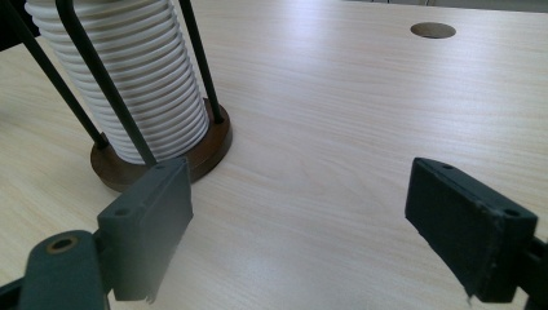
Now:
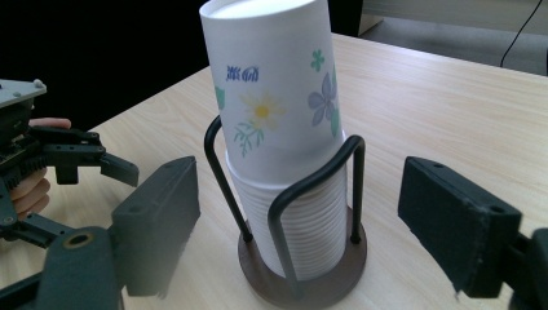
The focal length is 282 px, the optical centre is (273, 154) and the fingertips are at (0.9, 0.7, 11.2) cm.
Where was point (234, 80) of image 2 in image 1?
out of view
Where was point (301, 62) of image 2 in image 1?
out of view
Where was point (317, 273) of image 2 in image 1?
[177, 152]
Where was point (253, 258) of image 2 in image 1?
[109, 159]
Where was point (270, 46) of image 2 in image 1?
out of view
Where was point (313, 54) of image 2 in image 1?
out of view
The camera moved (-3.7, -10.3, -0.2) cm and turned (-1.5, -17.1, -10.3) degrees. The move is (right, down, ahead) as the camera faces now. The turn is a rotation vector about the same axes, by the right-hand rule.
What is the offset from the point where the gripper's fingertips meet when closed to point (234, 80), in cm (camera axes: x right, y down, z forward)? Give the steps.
In image 1: out of view, so can't triangulate
Estimated depth ≈ 11.6 cm
Right of the camera = (x - centre x) * depth / focal length = (234 - 273) * 11.6 / 282 = -1.6 cm
Down from the camera = (y - centre y) * depth / focal length = (80 - 154) * 11.6 / 282 = -3.0 cm
Offset = (right, down, depth) - fingertips = (-1.6, -3.0, 11.6) - (0.9, 0.7, 11.2) = (-2.5, -3.7, 0.4) cm
If I closed now, would that point be between the fingertips? no
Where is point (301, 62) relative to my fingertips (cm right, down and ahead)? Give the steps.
In image 1: out of view, so can't triangulate
Estimated depth ≈ 11.1 cm
Right of the camera = (x - centre x) * depth / focal length = (301 - 273) * 11.1 / 282 = 1.1 cm
Down from the camera = (y - centre y) * depth / focal length = (62 - 154) * 11.1 / 282 = -3.6 cm
Offset = (right, down, depth) - fingertips = (1.1, -3.6, 11.1) - (0.9, 0.7, 11.2) = (0.2, -4.3, -0.1) cm
If I closed now, would that point be between the fingertips? no
